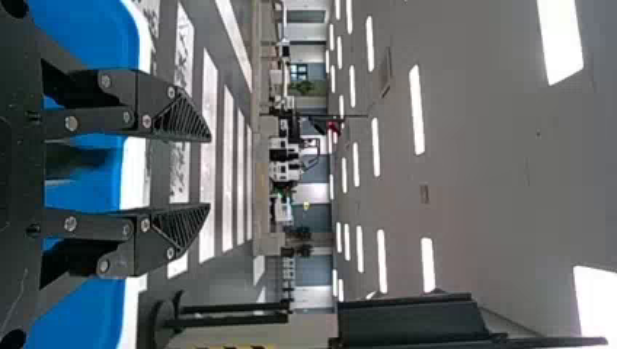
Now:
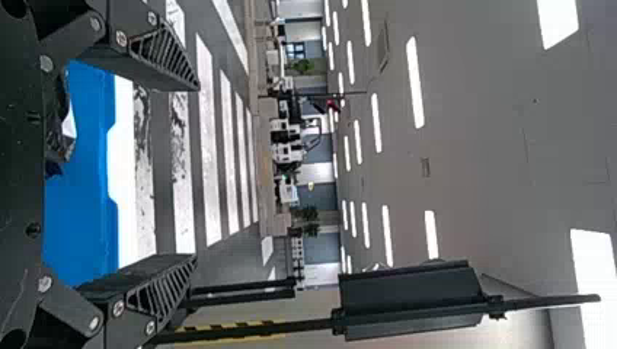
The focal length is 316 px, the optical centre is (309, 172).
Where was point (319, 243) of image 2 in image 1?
[311, 265]
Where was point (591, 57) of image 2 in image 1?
[596, 95]
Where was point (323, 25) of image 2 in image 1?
[327, 48]
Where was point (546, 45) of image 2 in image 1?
[550, 81]
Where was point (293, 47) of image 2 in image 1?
[296, 68]
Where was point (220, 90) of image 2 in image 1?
[223, 106]
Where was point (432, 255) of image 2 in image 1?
[429, 284]
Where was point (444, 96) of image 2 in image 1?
[446, 125]
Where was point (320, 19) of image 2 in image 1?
[324, 43]
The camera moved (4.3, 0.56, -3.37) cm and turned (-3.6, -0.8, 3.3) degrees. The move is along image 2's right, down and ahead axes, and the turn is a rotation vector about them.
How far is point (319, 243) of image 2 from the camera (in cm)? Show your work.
In image 1: (311, 265)
Lens distortion: small
With the camera's turn undone = (311, 265) rotated by (3.6, 0.8, -3.3) degrees = (320, 243)
Disparity in x = 320 − 319 = 1 px, too small to triangulate
Estimated depth ≈ 1114.4 cm
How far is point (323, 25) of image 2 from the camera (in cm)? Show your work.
In image 1: (327, 48)
Lens distortion: small
With the camera's turn undone = (327, 48) rotated by (3.6, 0.8, -3.3) degrees = (324, 23)
Disparity in y = 23 − 25 = -2 px, too small to triangulate
Estimated depth ≈ 1041.9 cm
